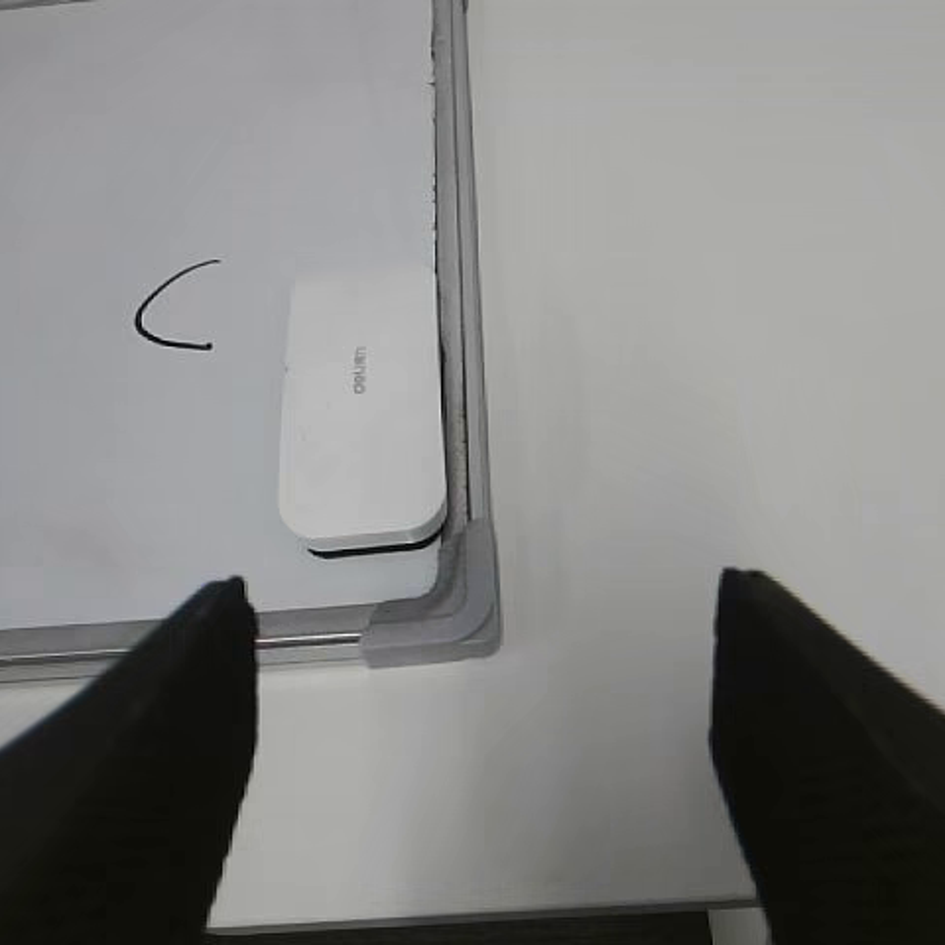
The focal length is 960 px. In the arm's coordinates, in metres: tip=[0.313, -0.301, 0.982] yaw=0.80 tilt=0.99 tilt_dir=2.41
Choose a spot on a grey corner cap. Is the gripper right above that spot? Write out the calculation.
Grey corner cap: at (447, 617)
Going straight down, the gripper lands at: (511, 886)
Error right in the image ≈ -0.019 m
Error up in the image ≈ 0.084 m
Image right, in the arm's axes = (cos(yaw), sin(yaw)) = (cos(0.80), sin(0.80)) = (0.697, 0.717)
Image up, in the arm's axes = (-sin(yaw), cos(yaw)) = (-0.717, 0.697)
Move = error right × image right + error up × image up = -0.019 × (0.697, 0.717) + 0.084 × (-0.717, 0.697) = (-0.073, 0.045) m
Target = tip + move = (0.313, -0.301) + (-0.073, 0.045) = (0.240, -0.256) m
Distance to move = √((-0.073)² + 0.045²) = 0.086 m
Lined up (within 0.02 m)? 0.086 ≥ 0.02, so no
